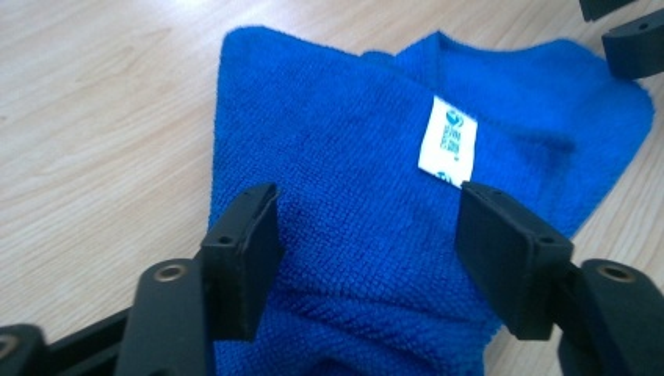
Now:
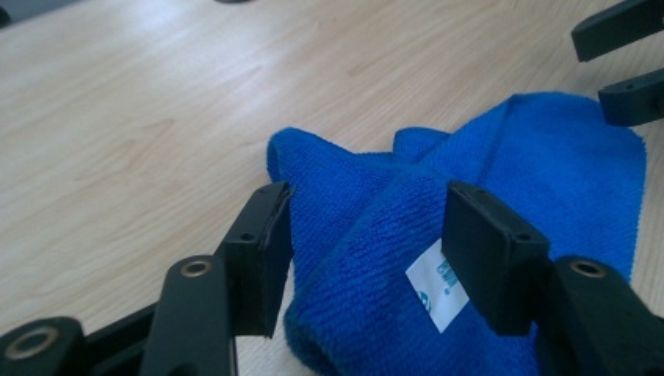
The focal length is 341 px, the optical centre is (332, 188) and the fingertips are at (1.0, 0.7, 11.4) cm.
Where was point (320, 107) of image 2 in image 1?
[316, 14]
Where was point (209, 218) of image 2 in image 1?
[199, 113]
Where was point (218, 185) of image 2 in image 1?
[210, 85]
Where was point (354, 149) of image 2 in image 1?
[348, 52]
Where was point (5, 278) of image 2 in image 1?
[14, 160]
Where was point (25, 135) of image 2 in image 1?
[32, 43]
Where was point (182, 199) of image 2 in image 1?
[175, 97]
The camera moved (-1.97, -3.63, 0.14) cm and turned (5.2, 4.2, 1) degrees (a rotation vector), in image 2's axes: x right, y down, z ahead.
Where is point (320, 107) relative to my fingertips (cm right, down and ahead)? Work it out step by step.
Same point in image 1: (316, 14)
Lens distortion: small
Corrected for the turn = (316, 14) rotated by (-5.2, -4.2, -1) degrees = (289, 51)
Shift in y = 51 − 107 = -56 px
Pixels from centre = 51 − 188 = -137 px
Depth = (focal length × move down − pixels from centre × move ahead) ÷ shift = (341 × (-3.63) − (-137) × 0.14) ÷ (-56) = (-1237.83 − (-19.18)) ÷ (-56) = -1218.65 ÷ (-56) = 21.8 cm
Right of the camera = (x − centre x) × depth ÷ focal length = (320 − 332) × 21.8 ÷ 341 = -0.8 cm
Down from the camera = (y − centre y) × depth ÷ focal length = (107 − 188) × 21.8 ÷ 341 = -5.2 cm
Offset = (right, down, depth) − fingertips = (-0.8, -5.2, 21.8) − (1.0, 0.7, 11.4) = (-1.8, -5.9, 10.4) cm
Between the fingers? no
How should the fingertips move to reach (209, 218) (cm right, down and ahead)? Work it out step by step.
Same point in image 1: (199, 113)
Lens distortion: small
Corrected for the turn = (199, 113) rotated by (-5.2, -4.2, -1) degrees = (171, 146)
Shift in y = 146 − 218 = -72 px
Pixels from centre = 146 − 188 = -42 px
Depth = (focal length × move down − pixels from centre × move ahead) ÷ shift = (341 × (-3.63) − (-42) × 0.14) ÷ (-72) = (-1237.83 − (-5.88)) ÷ (-72) = -1231.95 ÷ (-72) = 17.1 cm
Right of the camera = (x − centre x) × depth ÷ focal length = (209 − 332) × 17.1 ÷ 341 = -6.2 cm
Down from the camera = (y − centre y) × depth ÷ focal length = (218 − 188) × 17.1 ÷ 341 = 1.5 cm
Offset = (right, down, depth) − fingertips = (-6.2, 1.5, 17.1) − (1.0, 0.7, 11.4) = (-7.2, 0.8, 5.7) cm
Between the fingers? no
